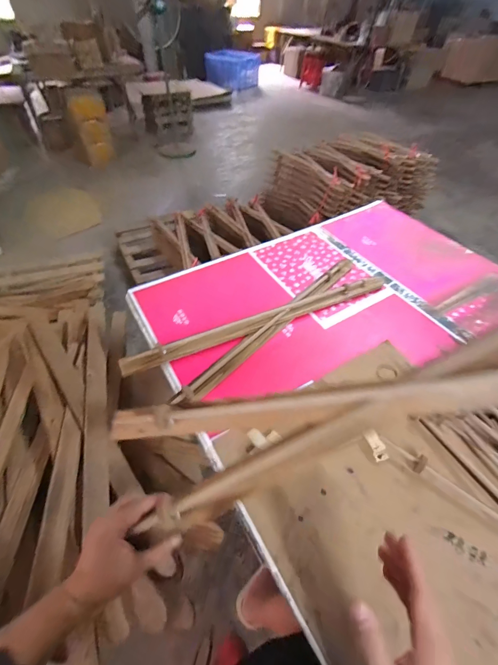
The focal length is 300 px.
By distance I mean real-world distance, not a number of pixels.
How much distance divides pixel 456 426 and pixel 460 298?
441 millimetres

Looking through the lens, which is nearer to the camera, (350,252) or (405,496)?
(405,496)

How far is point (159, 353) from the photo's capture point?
27.55 inches

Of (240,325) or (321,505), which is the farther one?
(240,325)

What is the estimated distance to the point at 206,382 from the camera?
67.8 cm

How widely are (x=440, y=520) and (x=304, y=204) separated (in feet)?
5.481

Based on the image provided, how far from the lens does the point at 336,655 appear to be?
0.403 meters

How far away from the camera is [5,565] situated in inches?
22.15

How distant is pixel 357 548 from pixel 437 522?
0.149 metres

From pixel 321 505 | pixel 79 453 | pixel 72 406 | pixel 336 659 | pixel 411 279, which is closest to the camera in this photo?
pixel 336 659

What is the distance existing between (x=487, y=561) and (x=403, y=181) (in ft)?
5.620

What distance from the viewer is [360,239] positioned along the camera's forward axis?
40.72 inches

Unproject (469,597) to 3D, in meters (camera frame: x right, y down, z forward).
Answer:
(0.328, 0.394, 0.443)

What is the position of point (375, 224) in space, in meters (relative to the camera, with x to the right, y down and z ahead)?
(0.451, -0.383, 1.061)

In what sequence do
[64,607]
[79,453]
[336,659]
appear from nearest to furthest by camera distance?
[64,607], [336,659], [79,453]

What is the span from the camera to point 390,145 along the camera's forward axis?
1.624m

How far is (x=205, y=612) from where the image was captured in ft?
2.827

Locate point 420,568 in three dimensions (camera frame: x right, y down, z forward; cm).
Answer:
(26.8, 36.7, 46.4)

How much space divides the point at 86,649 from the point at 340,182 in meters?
1.720

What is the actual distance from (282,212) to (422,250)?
3.414 feet

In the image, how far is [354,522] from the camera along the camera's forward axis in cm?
50.6

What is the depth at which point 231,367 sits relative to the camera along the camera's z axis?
709 mm

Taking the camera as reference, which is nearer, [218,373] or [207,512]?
[207,512]
